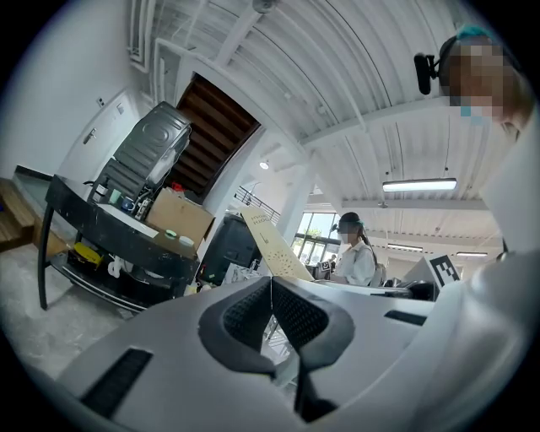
Quick check: how far is the point at x=305, y=243 from the point at x=275, y=250?
=> 4.41 m
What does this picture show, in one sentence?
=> It is a tilted fisheye view past a gripper's dark fingers into a workshop-like room with two people and a cluttered black cart.
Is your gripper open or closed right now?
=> It looks partly open.
whether the point at x=213, y=186 is farther from the viewer than the point at x=275, y=250
Answer yes or no.
=> yes
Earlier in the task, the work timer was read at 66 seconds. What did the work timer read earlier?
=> 66 seconds
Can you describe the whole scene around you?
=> I'm in a bright, white-walled space with a high ceiling of exposed beams and strip lights. On the left is a black cart or table holding a cardboard box and assorted items, and a person in a dark cap and light top is in the background. Another person is close by at the right edge, and my dark gripper fingers are in the foreground.
How far is the point at x=255, y=273 from me, looking through this camera?
=> 1.30 m
